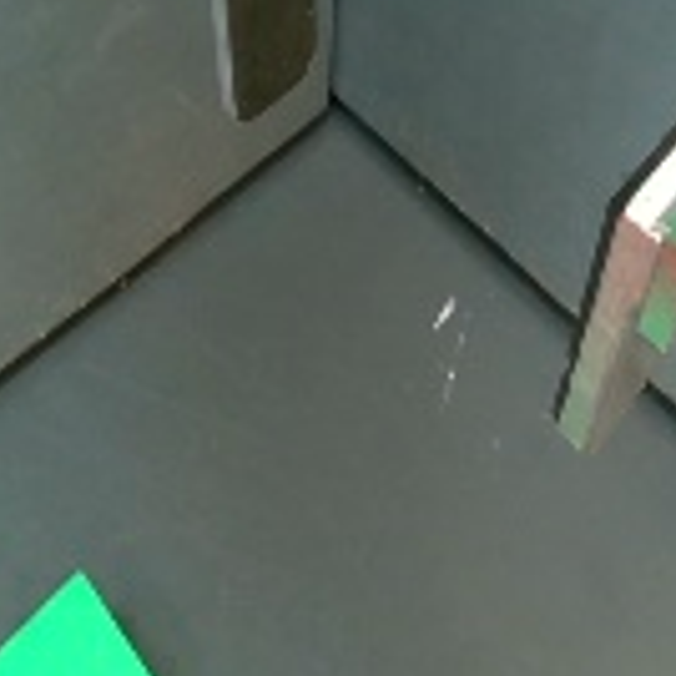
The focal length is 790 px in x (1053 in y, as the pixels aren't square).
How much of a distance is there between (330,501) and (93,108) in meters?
0.18

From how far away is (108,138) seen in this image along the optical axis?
377 millimetres

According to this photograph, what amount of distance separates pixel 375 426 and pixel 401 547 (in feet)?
0.15

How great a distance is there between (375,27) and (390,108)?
35 millimetres

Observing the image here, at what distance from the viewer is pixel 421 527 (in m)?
0.32

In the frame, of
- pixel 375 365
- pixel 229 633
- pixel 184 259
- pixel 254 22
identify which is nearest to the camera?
pixel 254 22

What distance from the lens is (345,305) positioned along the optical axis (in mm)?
380

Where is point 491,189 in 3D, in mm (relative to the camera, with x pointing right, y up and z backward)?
(76, 55, -392)

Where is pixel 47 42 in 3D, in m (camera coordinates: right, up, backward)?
(-0.130, 0.099, -0.362)

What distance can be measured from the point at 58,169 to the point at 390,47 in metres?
0.18

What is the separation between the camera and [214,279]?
0.39 metres

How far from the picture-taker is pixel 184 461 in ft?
1.11

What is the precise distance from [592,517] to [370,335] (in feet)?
0.38

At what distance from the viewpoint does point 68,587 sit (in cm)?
28.0

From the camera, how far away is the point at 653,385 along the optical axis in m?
0.35

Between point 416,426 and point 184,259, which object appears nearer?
point 416,426

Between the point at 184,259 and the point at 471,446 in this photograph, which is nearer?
the point at 471,446

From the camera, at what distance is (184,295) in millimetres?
384

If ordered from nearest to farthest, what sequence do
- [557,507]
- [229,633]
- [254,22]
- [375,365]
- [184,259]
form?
[254,22] < [229,633] < [557,507] < [375,365] < [184,259]

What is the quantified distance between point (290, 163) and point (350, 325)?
3.55 inches

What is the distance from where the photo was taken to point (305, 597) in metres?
0.31

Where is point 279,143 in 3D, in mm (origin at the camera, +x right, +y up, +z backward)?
(-30, 77, -424)

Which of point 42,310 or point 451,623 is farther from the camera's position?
point 42,310
